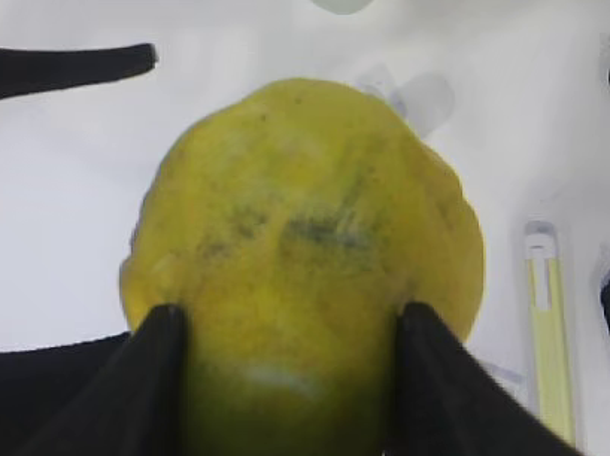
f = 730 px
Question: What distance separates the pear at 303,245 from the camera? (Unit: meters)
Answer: It's roughly 0.110 meters from the lens.

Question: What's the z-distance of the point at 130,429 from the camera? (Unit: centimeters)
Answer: I'd say 8.3 centimeters.

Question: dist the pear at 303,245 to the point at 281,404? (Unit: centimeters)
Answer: Around 2.4 centimeters.

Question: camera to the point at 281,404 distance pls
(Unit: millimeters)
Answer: I'd estimate 98 millimeters.

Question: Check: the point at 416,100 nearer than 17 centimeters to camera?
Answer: No

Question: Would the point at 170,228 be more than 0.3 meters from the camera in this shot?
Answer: No

